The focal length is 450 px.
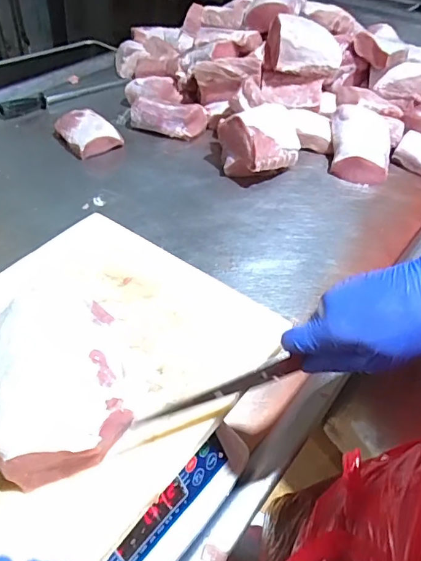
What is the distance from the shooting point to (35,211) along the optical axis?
0.931 m

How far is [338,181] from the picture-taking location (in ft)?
3.375

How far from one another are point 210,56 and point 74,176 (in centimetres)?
48.7

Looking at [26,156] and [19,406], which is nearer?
[19,406]

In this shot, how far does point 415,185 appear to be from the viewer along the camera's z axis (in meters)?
1.049

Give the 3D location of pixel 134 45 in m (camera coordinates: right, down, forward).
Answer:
(-0.244, -0.751, 1.458)

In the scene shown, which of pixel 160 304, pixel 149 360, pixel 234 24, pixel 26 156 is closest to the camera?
pixel 149 360

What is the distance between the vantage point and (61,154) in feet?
3.572

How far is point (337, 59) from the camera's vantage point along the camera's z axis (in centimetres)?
116.0

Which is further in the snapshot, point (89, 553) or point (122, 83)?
point (122, 83)

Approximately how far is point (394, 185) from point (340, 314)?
2.615 ft

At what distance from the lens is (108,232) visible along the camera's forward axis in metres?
0.571

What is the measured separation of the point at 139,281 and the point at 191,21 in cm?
125.3

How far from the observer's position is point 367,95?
114.6 centimetres

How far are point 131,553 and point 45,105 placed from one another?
116.7cm

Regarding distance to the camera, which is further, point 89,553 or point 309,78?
point 309,78

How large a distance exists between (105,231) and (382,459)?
39.9 cm

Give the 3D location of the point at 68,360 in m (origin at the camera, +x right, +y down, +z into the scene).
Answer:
(-0.125, 0.071, 0.395)

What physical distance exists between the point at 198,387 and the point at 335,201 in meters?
0.675

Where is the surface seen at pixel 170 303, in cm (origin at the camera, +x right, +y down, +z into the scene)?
(-4.3, 2.6, 49.6)

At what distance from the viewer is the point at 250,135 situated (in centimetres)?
94.0

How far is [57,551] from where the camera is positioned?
1.078 feet

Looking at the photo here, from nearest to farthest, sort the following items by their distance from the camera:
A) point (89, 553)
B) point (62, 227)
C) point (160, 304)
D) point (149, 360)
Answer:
point (89, 553), point (149, 360), point (160, 304), point (62, 227)
